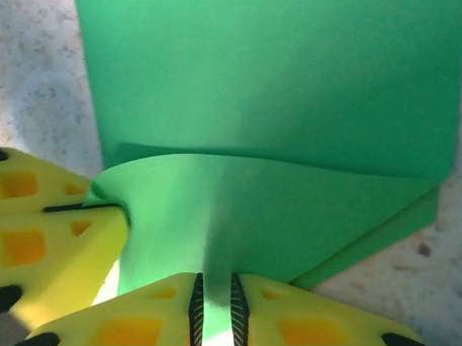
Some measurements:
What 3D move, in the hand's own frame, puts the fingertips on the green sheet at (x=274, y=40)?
Right 1.0 centimeters, then up 5.7 centimeters, then forward 0.7 centimeters
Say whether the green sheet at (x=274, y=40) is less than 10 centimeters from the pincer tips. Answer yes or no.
Yes
